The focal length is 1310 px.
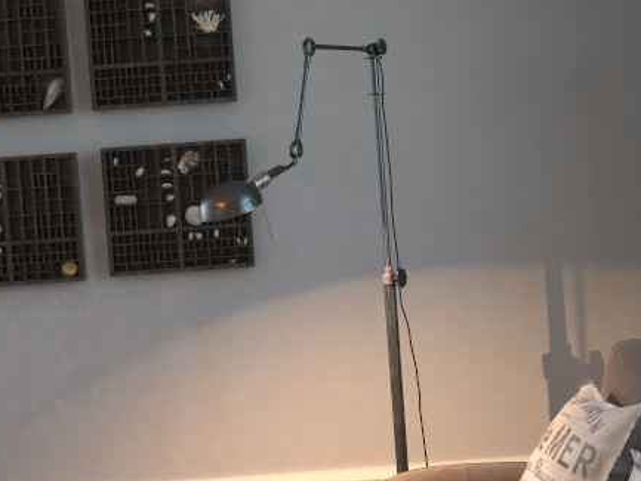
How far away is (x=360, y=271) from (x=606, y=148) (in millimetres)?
900

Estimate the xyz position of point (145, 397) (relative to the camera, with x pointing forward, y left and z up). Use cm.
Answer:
(427, 57, -51)

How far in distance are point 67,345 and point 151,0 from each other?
3.79 ft

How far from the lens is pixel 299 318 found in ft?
14.1

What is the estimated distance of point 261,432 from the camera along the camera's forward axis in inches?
169

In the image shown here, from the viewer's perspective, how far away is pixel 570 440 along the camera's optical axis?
2.67 m

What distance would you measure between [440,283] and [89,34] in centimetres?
139

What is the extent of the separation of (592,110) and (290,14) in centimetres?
104

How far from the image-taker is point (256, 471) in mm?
4281

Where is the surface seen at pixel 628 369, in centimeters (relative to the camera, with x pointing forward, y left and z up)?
(294, -68, -29)

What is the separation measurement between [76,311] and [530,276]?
1.49 metres

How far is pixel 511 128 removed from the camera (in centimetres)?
430

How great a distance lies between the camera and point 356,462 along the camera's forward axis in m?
4.29

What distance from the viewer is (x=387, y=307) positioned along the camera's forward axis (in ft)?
11.5

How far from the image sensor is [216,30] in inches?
167

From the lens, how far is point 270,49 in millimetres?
4276

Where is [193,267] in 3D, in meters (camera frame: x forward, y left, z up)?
(4.21, 0.41, -0.09)

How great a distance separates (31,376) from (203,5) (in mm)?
1331
